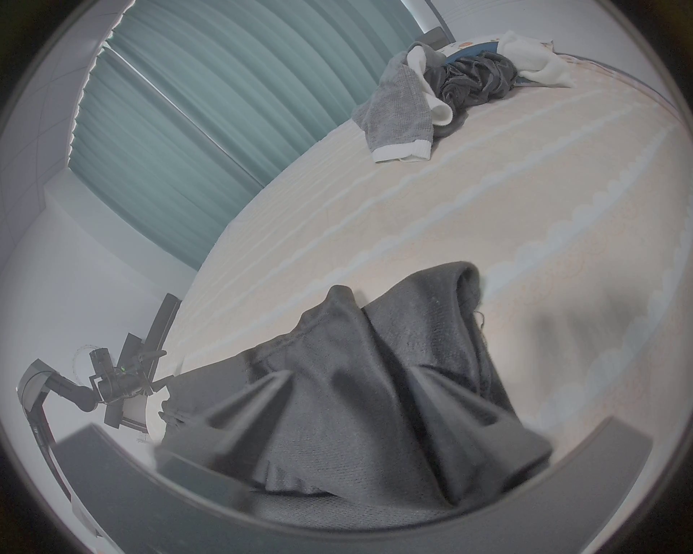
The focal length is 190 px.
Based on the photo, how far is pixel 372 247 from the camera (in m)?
0.17

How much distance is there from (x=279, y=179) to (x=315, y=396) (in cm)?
98.7

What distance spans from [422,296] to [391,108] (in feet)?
0.89

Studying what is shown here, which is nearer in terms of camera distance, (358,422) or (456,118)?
(358,422)

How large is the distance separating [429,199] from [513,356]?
0.14 m

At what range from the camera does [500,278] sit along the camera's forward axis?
3.58 inches

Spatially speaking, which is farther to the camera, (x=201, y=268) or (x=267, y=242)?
(x=201, y=268)

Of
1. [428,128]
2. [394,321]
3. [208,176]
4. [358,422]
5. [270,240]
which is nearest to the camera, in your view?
[358,422]

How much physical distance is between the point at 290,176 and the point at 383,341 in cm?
80.1

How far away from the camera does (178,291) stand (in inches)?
72.07

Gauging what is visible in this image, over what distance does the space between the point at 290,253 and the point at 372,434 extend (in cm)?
24.3

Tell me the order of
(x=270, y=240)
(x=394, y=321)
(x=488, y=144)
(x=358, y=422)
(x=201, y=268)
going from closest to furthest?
(x=358, y=422), (x=394, y=321), (x=488, y=144), (x=270, y=240), (x=201, y=268)

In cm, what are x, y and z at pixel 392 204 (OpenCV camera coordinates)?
(4.9, -7.7, 18.7)

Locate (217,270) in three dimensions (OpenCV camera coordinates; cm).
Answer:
(-45.2, -2.4, 57.8)

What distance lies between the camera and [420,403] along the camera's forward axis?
73 millimetres

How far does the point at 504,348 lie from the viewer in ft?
0.24

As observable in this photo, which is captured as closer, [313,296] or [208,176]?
[313,296]

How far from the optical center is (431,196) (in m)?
0.16

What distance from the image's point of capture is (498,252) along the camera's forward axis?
0.10m

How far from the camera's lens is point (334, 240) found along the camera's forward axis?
0.21 m

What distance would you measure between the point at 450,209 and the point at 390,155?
15.5 centimetres

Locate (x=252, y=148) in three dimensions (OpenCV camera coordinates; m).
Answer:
(-0.741, -1.011, 1.198)

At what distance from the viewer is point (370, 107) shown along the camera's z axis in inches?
9.15
